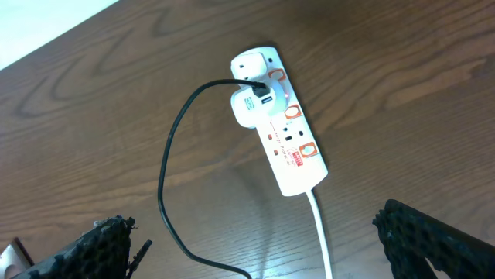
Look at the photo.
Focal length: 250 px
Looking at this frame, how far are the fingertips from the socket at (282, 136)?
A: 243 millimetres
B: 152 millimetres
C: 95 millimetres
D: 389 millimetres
A: 243 millimetres
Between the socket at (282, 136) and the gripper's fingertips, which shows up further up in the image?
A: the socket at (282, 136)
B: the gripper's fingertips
A: the socket at (282, 136)
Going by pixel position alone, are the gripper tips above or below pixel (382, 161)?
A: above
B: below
B: below
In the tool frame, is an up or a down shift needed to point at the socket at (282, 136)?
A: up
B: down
B: down
